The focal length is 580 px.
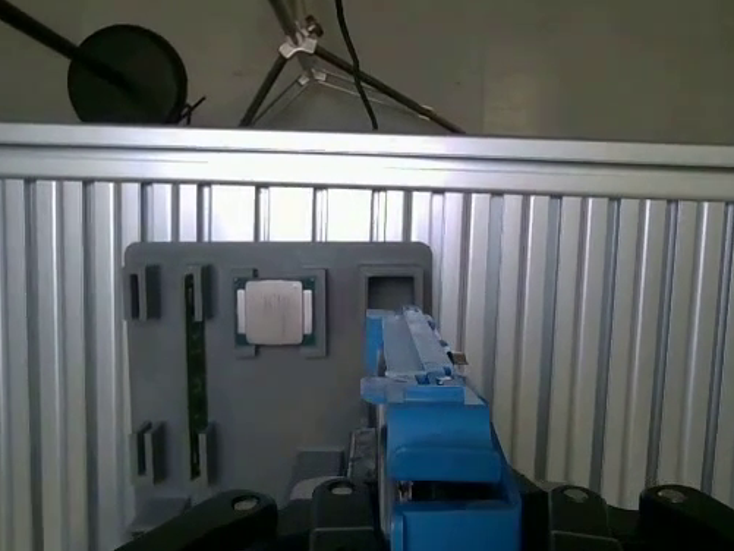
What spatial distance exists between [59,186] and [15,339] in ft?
0.362

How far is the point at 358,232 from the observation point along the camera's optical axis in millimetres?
393

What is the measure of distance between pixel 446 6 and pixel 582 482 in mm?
1036

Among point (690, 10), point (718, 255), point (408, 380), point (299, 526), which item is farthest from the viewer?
point (690, 10)

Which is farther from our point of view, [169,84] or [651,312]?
[169,84]

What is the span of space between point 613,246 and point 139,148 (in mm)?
330

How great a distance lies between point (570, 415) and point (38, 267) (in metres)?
0.381

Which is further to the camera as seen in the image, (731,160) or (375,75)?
(375,75)

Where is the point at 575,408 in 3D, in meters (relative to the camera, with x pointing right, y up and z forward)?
(0.144, -0.092, 0.400)

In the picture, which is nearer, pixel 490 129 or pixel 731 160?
pixel 731 160

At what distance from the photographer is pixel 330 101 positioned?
3.722 ft

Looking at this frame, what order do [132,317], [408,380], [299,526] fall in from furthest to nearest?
[132,317], [408,380], [299,526]

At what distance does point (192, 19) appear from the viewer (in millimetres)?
1191

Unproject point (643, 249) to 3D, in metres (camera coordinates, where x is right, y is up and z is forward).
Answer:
(0.190, 0.018, 0.396)

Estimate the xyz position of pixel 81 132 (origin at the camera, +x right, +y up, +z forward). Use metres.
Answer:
(-0.192, 0.096, 0.389)

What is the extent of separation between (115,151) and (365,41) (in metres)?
0.895

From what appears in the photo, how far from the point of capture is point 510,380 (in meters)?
0.399

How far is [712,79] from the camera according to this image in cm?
117.6

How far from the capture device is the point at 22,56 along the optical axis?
121.4 cm

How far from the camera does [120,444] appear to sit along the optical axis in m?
0.406

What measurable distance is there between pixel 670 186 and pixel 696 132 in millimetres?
948

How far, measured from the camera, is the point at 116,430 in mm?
404

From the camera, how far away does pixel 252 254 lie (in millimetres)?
387
